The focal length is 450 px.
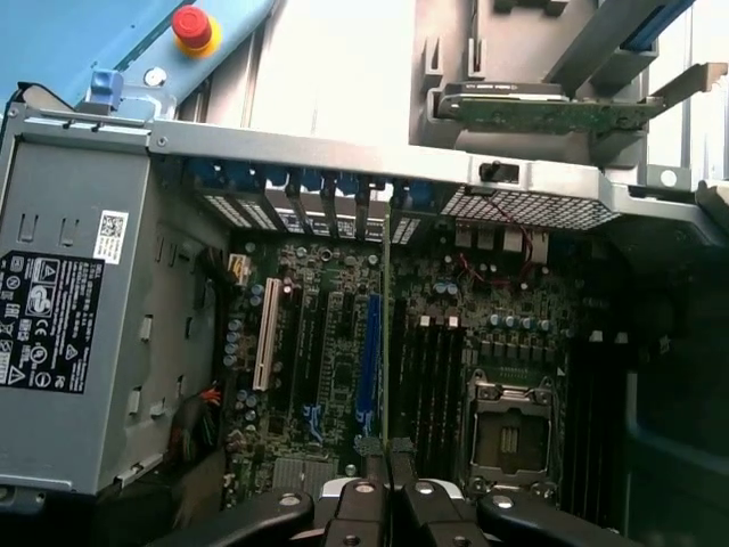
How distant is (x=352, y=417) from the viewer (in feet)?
1.15

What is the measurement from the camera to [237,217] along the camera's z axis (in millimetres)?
323

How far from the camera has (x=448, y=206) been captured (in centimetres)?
31.5

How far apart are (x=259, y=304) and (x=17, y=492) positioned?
18.5cm

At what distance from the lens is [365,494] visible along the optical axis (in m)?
0.10

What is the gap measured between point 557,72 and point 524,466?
32.2 cm

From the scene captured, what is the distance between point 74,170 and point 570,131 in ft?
1.17

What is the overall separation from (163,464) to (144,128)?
19.0 cm

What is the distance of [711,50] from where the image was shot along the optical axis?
0.42m

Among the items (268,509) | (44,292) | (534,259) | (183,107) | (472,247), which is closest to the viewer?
(268,509)

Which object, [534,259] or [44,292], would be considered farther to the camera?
[534,259]

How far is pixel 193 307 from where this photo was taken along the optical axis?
0.30 metres

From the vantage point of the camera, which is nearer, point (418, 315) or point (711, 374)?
point (711, 374)

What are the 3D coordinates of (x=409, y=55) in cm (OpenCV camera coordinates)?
(4.2, -20.4, 40.7)

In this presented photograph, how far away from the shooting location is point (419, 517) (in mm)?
86

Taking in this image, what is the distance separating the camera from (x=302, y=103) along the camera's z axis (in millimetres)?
399

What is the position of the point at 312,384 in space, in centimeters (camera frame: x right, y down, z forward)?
(-4.0, 8.3, 35.2)

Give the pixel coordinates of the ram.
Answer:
[385, 331]
